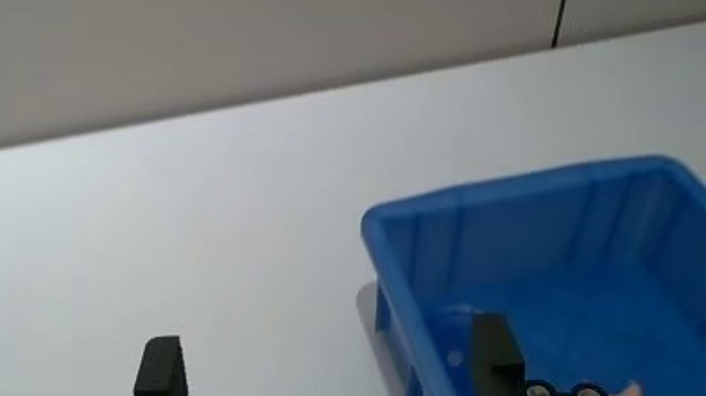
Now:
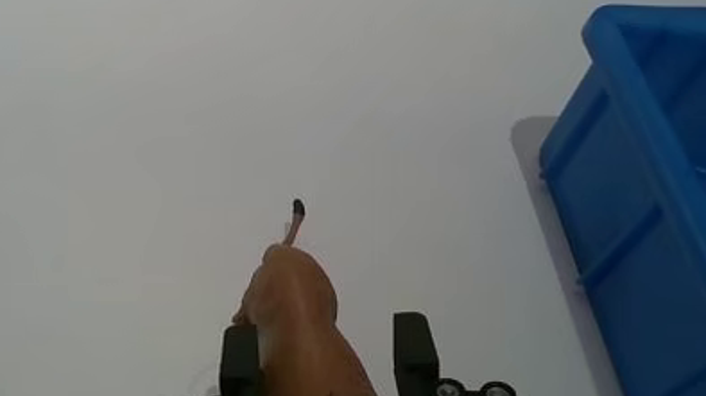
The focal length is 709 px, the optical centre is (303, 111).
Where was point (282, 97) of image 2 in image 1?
[179, 309]
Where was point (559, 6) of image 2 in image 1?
[395, 181]
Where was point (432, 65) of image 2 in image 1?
[294, 256]
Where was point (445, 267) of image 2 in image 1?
out of view
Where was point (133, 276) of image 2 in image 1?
out of view
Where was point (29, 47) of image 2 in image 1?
out of view
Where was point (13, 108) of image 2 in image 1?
out of view
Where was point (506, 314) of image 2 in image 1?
out of view
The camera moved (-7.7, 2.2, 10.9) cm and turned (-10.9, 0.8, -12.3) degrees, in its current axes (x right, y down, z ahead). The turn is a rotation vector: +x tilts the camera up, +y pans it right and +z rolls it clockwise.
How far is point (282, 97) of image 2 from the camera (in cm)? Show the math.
In image 1: (179, 309)
Lens distortion: small
Without the rotation = (179, 309) rotated by (10.9, -0.8, 12.3) degrees = (149, 140)
Parallax in x = 149 - 282 = -133 px
Pixels from centre = 149 - 303 = -154 px
Depth = (focal length · move right - pixels from centre · move ahead) / parallax = (709 · (-7.7) - (-154) · 10.9) / (-133) = (-5459.3 - (-1678.6)) / (-133) = -3780.7 / (-133) = 28.4 cm
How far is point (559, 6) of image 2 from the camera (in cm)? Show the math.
In image 1: (395, 181)
Lens distortion: small
Without the rotation = (395, 181) rotated by (10.9, -0.8, 12.3) degrees = (382, 64)
Parallax in x = 382 - 559 = -177 px
Pixels from centre = 382 - 303 = 79 px
Depth = (focal length · move right - pixels from centre · move ahead) / parallax = (709 · (-7.7) - 79 · 10.9) / (-177) = (-5459.3 - 861.1) / (-177) = -6320.4 / (-177) = 35.7 cm
